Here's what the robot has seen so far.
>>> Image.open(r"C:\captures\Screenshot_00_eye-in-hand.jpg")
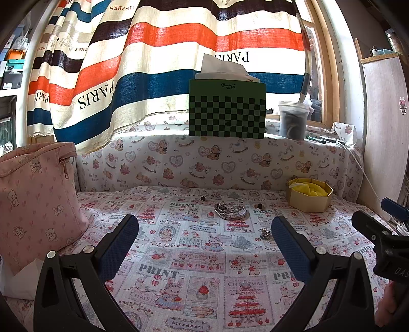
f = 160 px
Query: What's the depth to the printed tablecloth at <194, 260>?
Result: 18.6 cm
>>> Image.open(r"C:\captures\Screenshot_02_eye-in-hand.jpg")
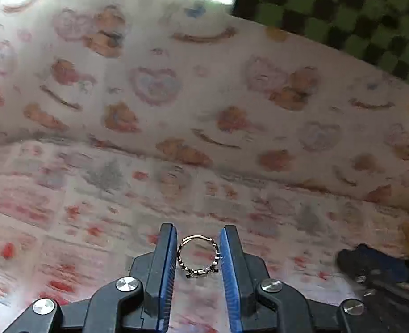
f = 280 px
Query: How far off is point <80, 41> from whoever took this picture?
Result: 16.1 cm
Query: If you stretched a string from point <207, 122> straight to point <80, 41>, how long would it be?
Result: 11.1 cm
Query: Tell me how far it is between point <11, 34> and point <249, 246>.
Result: 24.3 cm
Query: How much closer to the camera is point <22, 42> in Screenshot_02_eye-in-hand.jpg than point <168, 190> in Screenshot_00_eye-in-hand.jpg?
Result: 24.6 cm
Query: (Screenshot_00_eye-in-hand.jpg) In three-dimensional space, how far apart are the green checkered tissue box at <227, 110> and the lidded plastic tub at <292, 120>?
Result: 19.1 cm
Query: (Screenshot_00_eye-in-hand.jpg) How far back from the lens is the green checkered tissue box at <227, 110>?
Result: 32.7 cm
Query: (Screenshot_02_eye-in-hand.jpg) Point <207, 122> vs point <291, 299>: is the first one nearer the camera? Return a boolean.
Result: False
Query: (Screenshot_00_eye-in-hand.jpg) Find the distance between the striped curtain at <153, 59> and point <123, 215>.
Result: 36.5 cm
